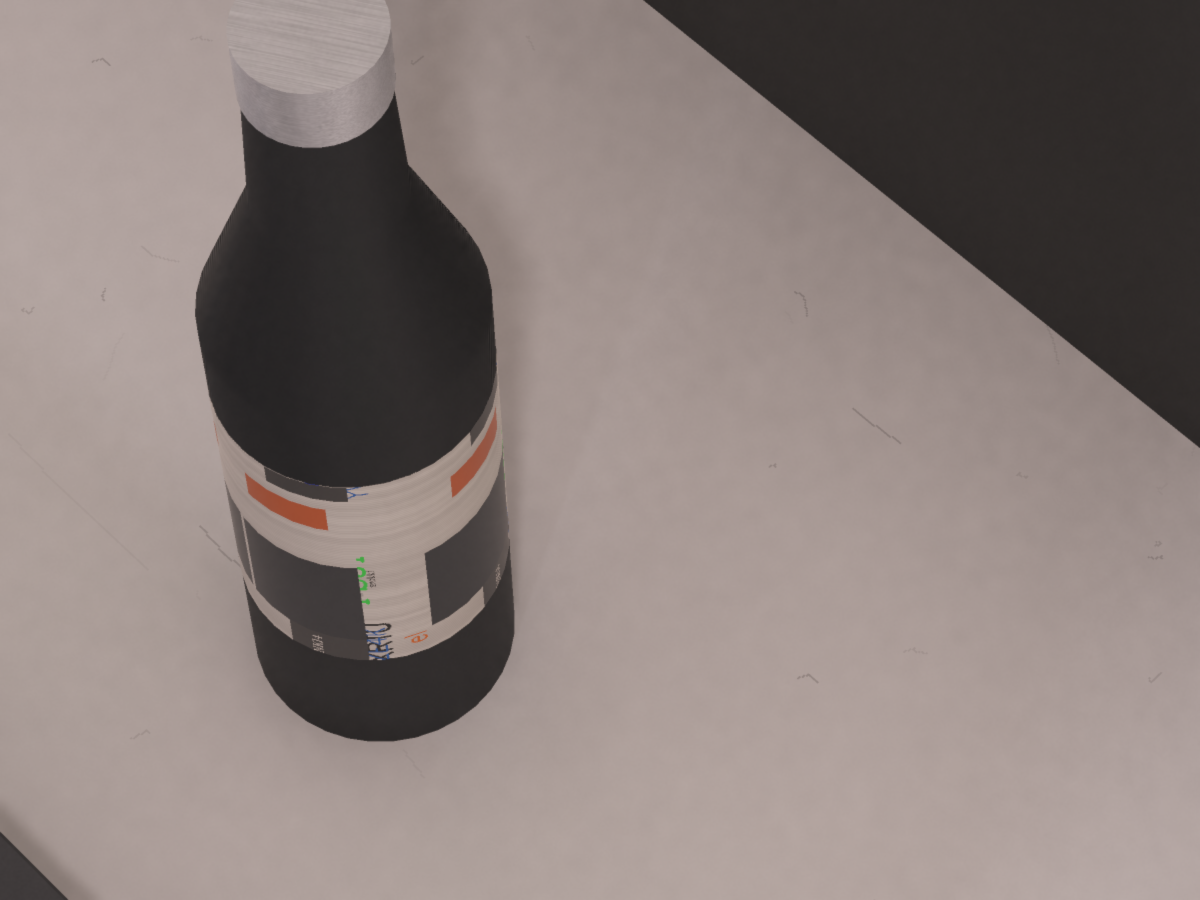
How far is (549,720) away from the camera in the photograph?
3.091ft

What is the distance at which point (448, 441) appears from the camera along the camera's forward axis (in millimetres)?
842

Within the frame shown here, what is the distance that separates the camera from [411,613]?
891 mm

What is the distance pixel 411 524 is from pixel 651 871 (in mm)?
113

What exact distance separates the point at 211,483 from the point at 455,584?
106mm

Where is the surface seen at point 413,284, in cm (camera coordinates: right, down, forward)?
(-3.6, -3.2, 80.7)

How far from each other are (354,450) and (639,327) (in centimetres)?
17.9

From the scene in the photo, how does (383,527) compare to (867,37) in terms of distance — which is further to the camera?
(867,37)

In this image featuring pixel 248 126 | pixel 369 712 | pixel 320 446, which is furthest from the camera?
pixel 369 712

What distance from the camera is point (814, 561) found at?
96.2cm

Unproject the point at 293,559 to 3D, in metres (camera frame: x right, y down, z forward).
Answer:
(-0.065, 0.023, 0.874)

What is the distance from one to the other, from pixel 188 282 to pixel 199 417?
38 mm

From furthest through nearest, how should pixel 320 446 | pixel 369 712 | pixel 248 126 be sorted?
1. pixel 369 712
2. pixel 320 446
3. pixel 248 126

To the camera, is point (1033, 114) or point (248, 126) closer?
point (248, 126)

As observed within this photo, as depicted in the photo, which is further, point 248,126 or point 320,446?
point 320,446

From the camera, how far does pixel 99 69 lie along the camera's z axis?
1037 millimetres

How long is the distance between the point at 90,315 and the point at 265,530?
14.8cm

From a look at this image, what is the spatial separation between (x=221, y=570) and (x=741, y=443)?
0.126 metres

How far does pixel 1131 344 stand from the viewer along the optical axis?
38.13 inches

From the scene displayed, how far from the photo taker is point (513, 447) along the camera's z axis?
97.9cm

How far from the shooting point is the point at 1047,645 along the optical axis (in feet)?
3.117

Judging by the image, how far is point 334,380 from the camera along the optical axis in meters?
0.813

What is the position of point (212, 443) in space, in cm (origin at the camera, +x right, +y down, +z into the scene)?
(-9.2, -0.2, 98.1)
